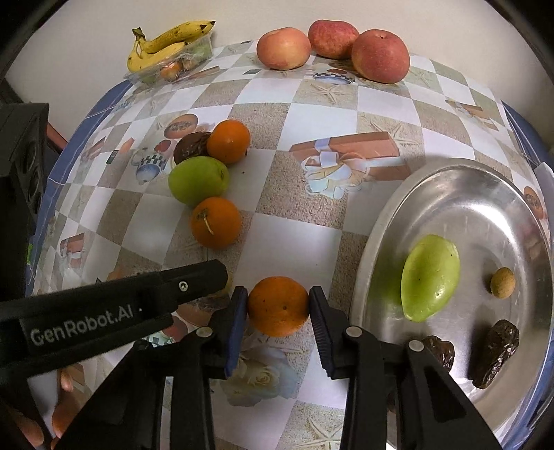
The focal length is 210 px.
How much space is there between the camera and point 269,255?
0.482 ft

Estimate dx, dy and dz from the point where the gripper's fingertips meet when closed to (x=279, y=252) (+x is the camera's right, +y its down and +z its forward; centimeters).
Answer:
(0.1, -2.6, 1.7)

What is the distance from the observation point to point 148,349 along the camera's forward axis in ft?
0.200

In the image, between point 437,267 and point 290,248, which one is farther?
point 290,248

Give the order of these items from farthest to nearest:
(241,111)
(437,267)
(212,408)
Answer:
(241,111) → (212,408) → (437,267)

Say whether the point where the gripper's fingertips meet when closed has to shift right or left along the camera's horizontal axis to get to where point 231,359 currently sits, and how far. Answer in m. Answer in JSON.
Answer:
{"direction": "left", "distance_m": 0.018}

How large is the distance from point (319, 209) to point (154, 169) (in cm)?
18.1

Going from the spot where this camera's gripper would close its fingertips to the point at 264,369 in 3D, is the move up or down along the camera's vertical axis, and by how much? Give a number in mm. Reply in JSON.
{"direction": "down", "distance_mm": 51}

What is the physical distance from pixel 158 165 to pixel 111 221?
85 millimetres

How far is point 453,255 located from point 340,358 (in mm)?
89

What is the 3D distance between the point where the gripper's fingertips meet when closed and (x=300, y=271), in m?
0.023

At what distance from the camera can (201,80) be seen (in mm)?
248

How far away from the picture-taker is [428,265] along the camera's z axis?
9.5cm

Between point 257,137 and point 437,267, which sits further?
point 257,137

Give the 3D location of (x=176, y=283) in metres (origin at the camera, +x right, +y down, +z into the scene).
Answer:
(-0.045, 0.021, 0.087)

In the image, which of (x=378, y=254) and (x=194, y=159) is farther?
(x=194, y=159)

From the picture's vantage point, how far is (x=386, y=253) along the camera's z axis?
113mm

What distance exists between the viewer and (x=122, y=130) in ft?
0.828

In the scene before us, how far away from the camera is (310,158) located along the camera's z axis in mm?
165

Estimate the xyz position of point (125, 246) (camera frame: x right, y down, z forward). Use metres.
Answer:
(-0.149, 0.009, 0.173)

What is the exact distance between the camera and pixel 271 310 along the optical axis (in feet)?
0.341

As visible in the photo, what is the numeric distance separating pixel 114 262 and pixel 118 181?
0.110 metres

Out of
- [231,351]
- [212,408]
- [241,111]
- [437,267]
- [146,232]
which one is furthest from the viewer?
[241,111]

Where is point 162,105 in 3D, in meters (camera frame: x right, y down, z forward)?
(-0.173, -0.202, 0.244)

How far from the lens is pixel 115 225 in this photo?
0.610 ft

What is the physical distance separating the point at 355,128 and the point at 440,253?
0.424 feet

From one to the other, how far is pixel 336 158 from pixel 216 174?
9.6cm
